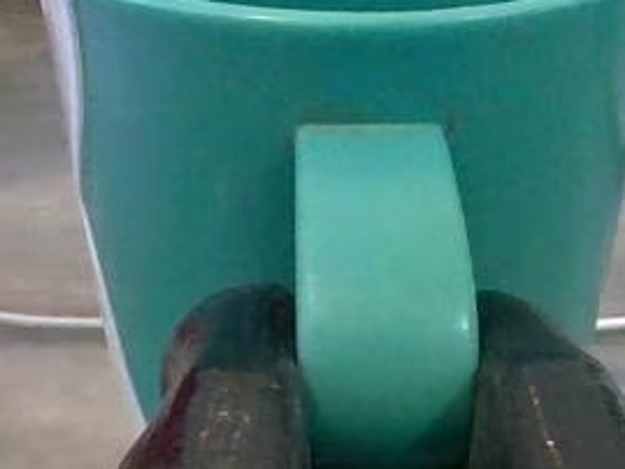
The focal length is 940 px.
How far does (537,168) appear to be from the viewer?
113mm

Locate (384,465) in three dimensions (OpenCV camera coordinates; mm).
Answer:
(6, 19, 77)

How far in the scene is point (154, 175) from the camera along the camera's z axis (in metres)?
0.12

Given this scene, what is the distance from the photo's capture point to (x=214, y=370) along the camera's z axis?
0.07 metres

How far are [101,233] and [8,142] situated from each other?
22.7cm

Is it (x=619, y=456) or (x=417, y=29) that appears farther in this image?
(x=417, y=29)

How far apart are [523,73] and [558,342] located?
1.47 inches

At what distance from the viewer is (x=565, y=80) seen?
109mm

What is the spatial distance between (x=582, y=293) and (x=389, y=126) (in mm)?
56

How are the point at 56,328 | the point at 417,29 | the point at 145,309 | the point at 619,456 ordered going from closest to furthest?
the point at 619,456
the point at 417,29
the point at 145,309
the point at 56,328

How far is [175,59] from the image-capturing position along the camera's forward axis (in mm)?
104

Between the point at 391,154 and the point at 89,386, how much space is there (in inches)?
5.95

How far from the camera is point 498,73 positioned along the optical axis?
102mm

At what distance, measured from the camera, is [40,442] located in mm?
209

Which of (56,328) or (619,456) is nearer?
(619,456)

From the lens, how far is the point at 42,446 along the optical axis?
208mm

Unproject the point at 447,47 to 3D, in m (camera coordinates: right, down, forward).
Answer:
(0.014, -0.019, 0.098)

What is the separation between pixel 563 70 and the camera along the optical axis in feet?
0.35

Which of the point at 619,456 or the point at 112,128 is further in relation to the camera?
the point at 112,128

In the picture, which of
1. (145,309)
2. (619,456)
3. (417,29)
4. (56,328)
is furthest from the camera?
(56,328)

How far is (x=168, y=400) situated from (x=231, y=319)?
12 millimetres

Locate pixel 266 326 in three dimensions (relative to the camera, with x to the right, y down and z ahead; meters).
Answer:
(-0.004, 0.008, 0.082)

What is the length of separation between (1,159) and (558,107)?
0.27 meters
